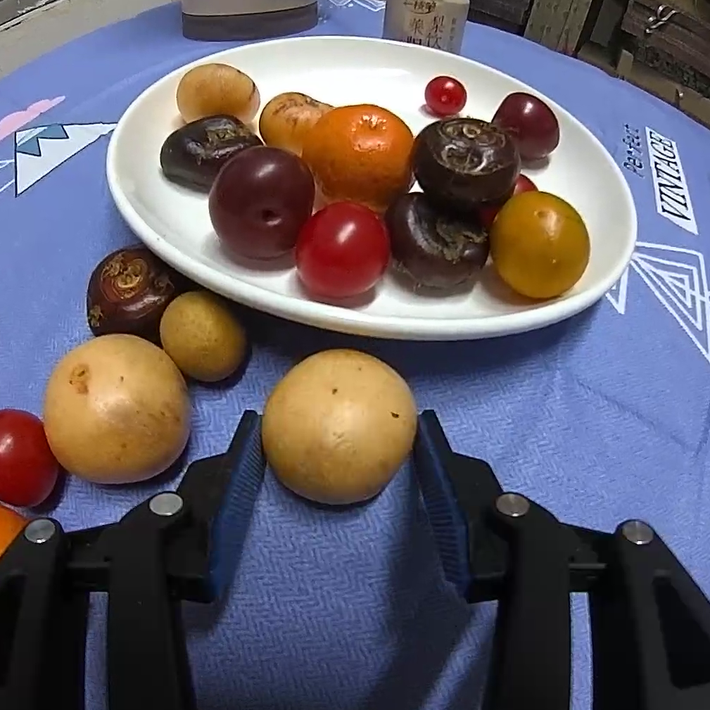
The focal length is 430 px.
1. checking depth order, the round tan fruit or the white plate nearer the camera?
the round tan fruit
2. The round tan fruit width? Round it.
0.04 metres
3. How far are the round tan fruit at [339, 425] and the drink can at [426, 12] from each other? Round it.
0.30 metres
